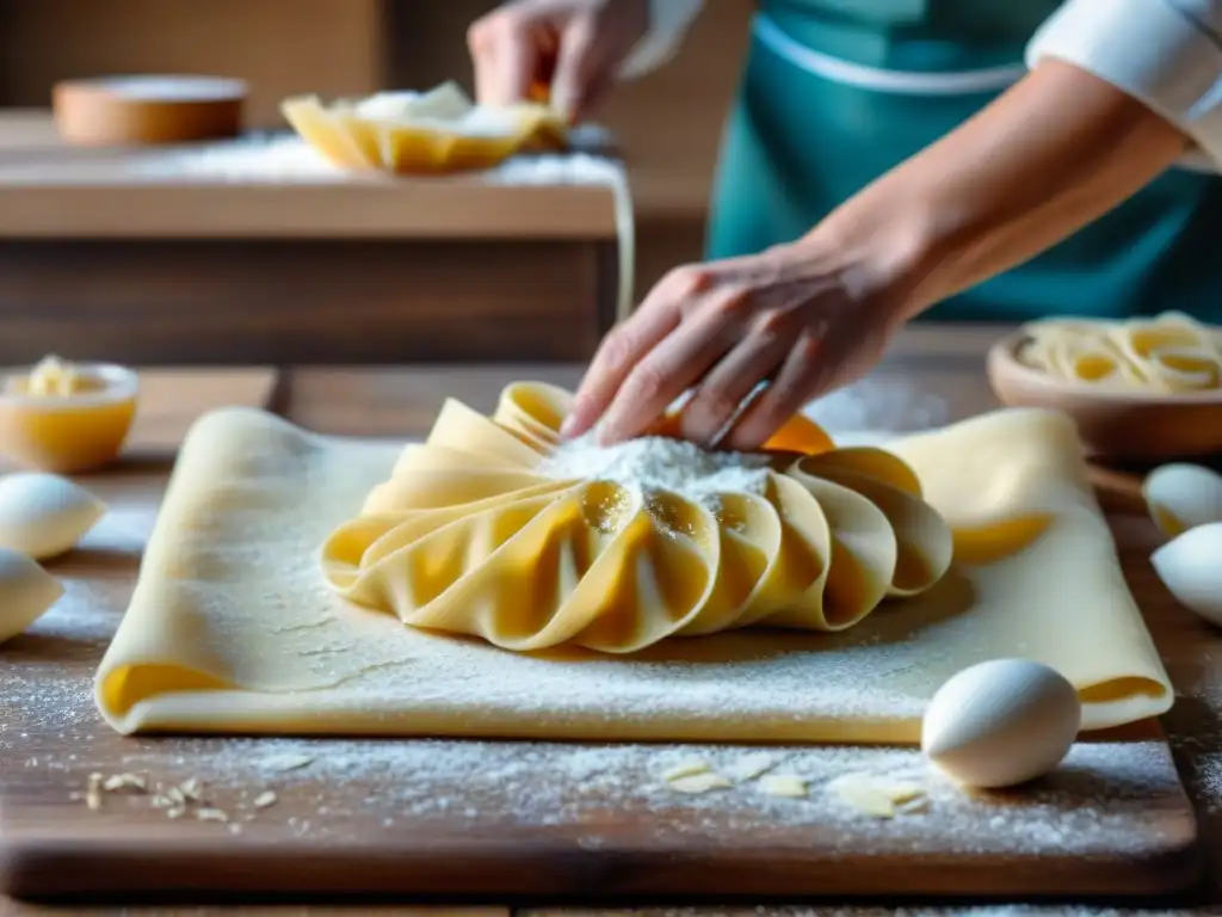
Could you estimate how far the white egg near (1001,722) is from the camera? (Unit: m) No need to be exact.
0.81 m.

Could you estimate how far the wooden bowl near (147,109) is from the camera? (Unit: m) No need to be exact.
1.74 m.

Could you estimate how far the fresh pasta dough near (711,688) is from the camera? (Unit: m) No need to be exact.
0.87 m.

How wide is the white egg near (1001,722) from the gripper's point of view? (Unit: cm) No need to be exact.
4 cm.

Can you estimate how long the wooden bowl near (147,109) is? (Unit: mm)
135 mm.

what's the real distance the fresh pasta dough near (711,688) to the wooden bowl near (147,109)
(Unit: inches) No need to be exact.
39 in.

